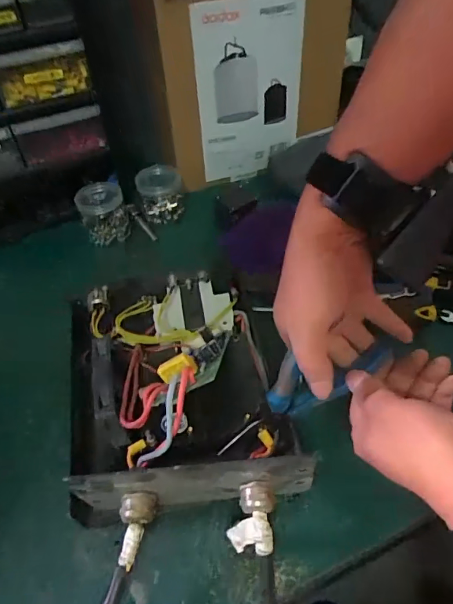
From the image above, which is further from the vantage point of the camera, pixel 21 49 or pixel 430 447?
pixel 21 49

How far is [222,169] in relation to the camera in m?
0.707

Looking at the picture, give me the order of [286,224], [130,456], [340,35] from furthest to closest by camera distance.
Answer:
1. [340,35]
2. [286,224]
3. [130,456]

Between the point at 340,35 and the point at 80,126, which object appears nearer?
the point at 80,126

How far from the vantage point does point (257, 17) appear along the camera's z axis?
1.868ft

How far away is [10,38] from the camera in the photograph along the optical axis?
0.508 meters

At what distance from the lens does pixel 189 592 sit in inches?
12.75

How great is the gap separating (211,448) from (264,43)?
1.703ft

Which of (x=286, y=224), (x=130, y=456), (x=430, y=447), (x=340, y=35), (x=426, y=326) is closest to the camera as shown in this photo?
(x=430, y=447)

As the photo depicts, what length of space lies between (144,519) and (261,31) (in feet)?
1.910

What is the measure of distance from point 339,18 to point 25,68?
0.441 m

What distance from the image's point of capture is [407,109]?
0.252 meters

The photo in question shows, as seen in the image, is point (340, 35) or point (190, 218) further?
point (340, 35)

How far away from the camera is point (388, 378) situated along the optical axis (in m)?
0.338

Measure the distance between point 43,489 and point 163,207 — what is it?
0.401 meters

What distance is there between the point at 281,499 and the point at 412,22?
0.335 metres

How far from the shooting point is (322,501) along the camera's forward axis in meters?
0.358

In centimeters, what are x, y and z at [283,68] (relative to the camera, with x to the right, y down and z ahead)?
(7.9, -32.2, 62.4)

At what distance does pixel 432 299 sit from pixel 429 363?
0.698 ft

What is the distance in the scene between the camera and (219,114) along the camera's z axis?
64.5cm

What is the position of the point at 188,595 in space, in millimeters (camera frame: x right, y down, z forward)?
(-29, 223, 322)

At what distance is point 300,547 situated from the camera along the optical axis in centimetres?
33.4

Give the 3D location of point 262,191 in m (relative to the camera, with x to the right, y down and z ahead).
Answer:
(0.051, -0.157, 0.633)
